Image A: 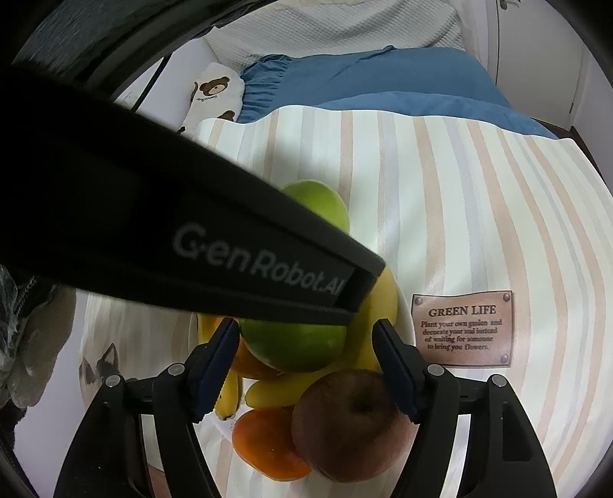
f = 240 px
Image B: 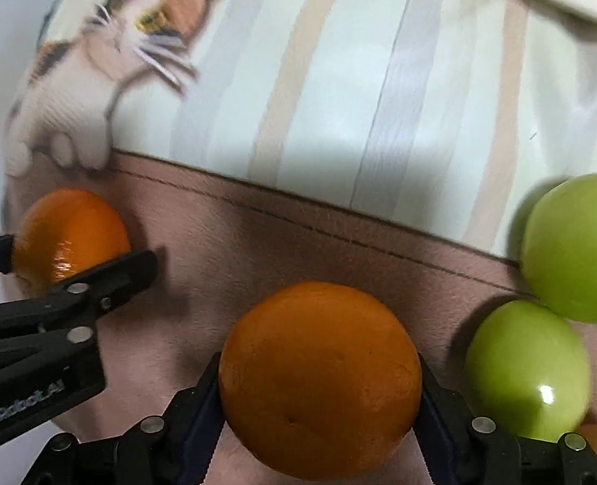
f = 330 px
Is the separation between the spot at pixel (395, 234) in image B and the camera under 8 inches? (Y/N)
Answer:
Y
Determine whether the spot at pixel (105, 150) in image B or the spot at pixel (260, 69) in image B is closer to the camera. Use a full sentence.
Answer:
Checking the spot at pixel (105, 150) in image B against the spot at pixel (260, 69) in image B, the one with less depth is the spot at pixel (260, 69) in image B.
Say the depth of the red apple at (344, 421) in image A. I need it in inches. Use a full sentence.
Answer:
The range from the camera to the red apple at (344, 421) in image A is 3.2 inches.
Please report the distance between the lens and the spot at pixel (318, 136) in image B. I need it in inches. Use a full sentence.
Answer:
The spot at pixel (318, 136) in image B lies at roughly 5.7 inches from the camera.
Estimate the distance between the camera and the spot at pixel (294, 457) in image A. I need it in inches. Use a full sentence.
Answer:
The scene depth at the spot at pixel (294, 457) in image A is 3.7 inches.
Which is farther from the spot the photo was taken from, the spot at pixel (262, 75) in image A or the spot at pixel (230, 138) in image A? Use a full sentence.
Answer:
As for the spot at pixel (262, 75) in image A and the spot at pixel (230, 138) in image A, the farther away is the spot at pixel (262, 75) in image A.
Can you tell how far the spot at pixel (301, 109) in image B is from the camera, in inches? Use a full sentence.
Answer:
The camera is separated from the spot at pixel (301, 109) in image B by 5.6 inches.
